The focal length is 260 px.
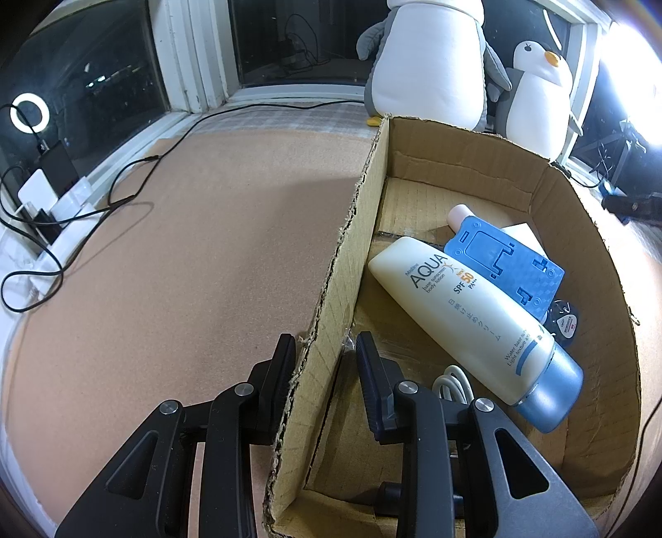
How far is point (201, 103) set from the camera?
383mm

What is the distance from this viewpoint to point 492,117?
302 mm

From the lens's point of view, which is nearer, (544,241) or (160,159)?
(544,241)

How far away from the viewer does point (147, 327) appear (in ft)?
0.46

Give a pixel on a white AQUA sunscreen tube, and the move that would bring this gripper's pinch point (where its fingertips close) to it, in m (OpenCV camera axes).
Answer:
[467, 323], offset (0.069, -0.012, -0.022)

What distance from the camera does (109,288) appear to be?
160 mm

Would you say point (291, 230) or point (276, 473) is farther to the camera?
point (291, 230)

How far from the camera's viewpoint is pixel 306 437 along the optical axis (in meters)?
0.08

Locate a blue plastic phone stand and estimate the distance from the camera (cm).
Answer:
[504, 265], 12.3 cm

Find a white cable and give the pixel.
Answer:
(453, 383)

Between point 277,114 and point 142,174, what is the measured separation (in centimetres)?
22.8

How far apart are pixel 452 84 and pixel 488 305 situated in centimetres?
28.1

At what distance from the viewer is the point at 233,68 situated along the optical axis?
36.7 cm

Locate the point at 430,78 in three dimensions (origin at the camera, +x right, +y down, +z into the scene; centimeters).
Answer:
(12.6, -24.0, 22.1)

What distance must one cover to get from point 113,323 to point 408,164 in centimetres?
27.9

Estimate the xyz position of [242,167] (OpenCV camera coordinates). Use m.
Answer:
(-0.089, -0.115, 0.243)

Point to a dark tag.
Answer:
[564, 325]

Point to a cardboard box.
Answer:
(343,265)

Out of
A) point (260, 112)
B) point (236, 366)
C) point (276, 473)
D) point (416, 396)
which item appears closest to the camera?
point (276, 473)

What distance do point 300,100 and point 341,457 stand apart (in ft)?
1.62

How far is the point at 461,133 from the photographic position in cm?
16.8

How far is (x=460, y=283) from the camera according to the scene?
4.71 inches

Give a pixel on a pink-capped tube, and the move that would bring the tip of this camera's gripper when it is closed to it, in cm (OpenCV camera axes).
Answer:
(459, 215), offset (9.2, -7.6, 2.4)
